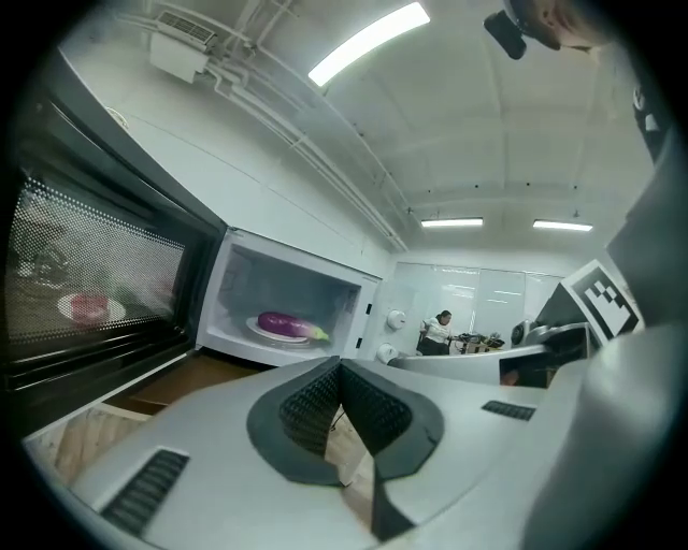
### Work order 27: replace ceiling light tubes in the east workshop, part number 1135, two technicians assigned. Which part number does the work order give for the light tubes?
The work order gives part number 1135.

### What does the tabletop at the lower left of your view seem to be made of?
It looks like it's made of light-coloured wood.

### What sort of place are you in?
A white-walled indoor workspace or lab

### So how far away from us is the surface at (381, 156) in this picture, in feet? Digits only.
8.9

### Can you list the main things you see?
Open microwave, eggplant, plate, gripper, people, ceiling lights

